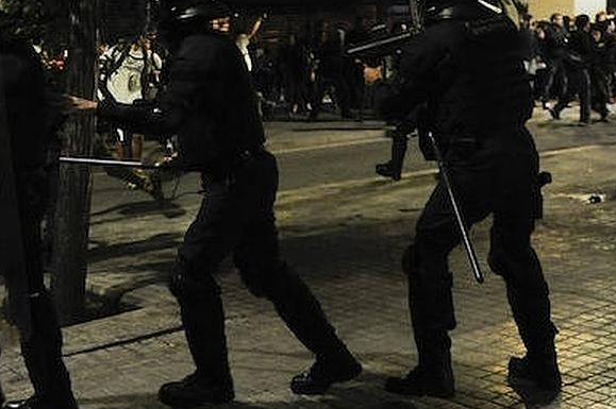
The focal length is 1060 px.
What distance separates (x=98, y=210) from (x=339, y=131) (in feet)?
28.1

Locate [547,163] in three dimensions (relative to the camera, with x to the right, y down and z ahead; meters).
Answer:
(2.95, -0.53, 13.82)

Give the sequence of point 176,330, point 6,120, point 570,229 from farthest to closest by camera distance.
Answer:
point 570,229 → point 176,330 → point 6,120

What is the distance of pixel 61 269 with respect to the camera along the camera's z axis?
621 cm

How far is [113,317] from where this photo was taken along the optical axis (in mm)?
6393

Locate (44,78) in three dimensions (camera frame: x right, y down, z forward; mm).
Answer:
(-1074, -517, 4206)

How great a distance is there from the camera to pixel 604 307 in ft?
21.8

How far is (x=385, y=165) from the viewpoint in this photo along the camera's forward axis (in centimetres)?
554

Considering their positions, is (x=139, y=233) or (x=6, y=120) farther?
(x=139, y=233)

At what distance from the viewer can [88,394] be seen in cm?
494

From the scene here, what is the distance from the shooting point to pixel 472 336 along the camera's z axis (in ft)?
19.7

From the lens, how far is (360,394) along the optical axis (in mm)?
4982

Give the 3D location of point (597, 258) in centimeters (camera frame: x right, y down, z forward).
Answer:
(205, 38, 802)

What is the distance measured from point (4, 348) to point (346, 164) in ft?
30.2

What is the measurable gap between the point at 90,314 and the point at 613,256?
3.90m

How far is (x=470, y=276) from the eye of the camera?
745cm

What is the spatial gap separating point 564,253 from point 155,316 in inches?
131

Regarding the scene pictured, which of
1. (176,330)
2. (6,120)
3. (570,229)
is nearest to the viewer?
(6,120)

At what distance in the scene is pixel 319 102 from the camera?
21340 mm

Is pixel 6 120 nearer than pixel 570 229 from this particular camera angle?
Yes

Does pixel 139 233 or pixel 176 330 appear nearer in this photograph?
pixel 176 330

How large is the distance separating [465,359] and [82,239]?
2263 mm

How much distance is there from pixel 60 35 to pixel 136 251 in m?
2.82
